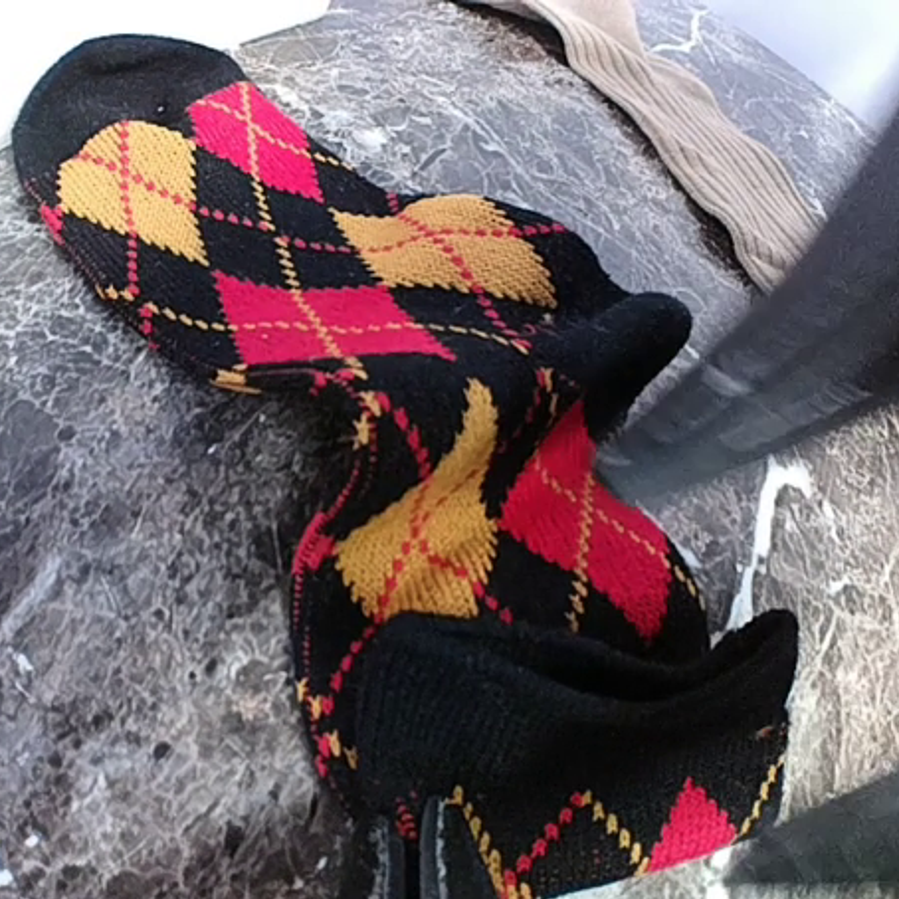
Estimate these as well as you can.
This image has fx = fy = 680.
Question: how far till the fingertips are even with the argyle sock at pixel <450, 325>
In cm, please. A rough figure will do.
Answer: 6 centimetres

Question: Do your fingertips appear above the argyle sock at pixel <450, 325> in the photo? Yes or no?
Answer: no

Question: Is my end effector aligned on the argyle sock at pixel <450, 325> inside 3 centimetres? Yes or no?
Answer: no

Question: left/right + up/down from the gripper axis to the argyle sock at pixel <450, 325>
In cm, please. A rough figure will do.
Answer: right: 1 centimetre, up: 6 centimetres

